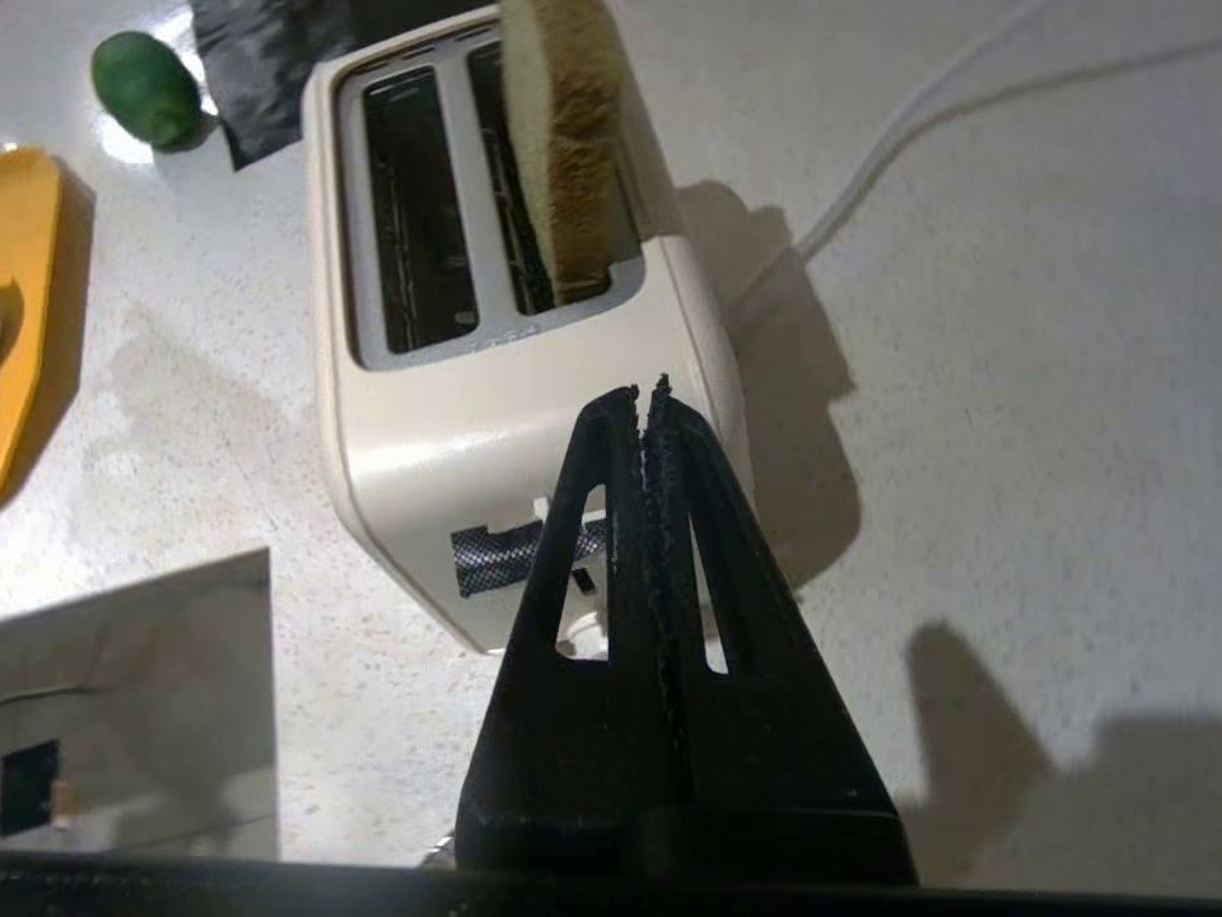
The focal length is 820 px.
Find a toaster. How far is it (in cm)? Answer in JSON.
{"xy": [462, 367], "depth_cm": 24.5}
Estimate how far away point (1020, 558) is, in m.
0.348
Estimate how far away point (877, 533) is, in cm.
36.9
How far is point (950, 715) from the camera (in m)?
0.327
